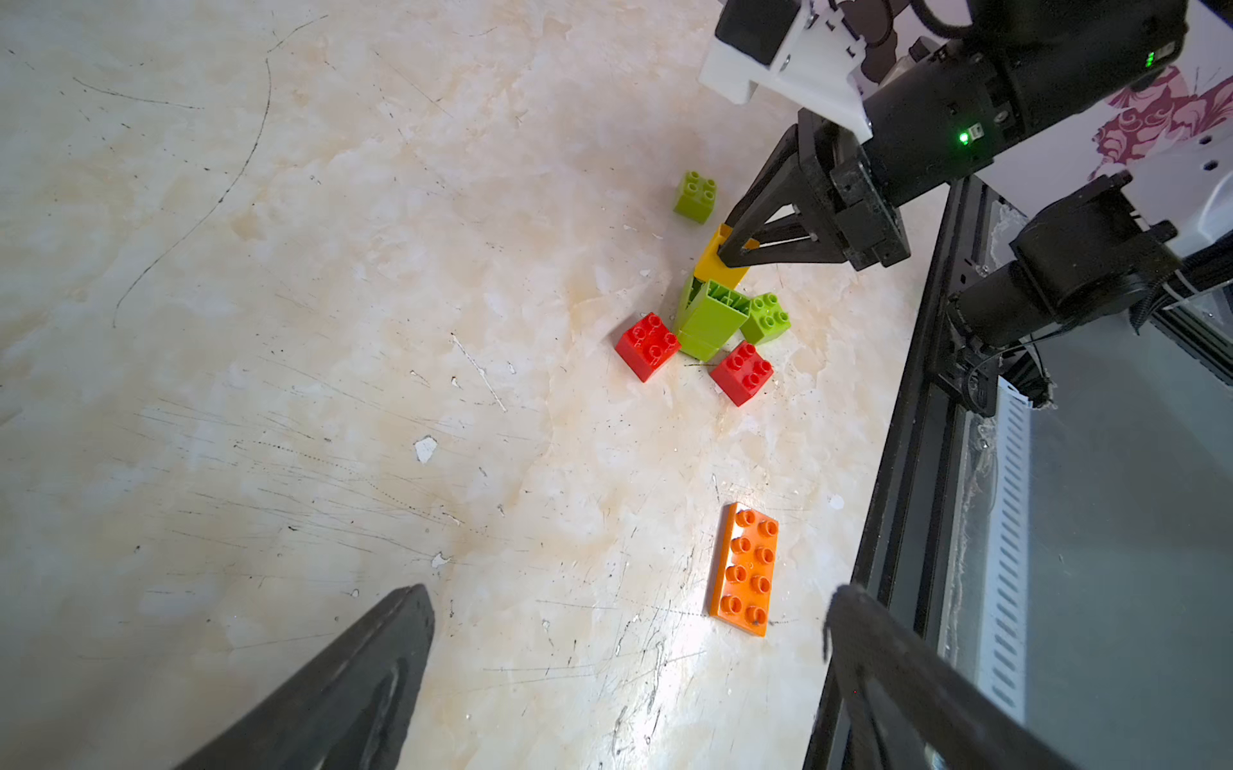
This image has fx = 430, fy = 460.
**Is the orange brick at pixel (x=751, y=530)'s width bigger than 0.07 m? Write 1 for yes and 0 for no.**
0

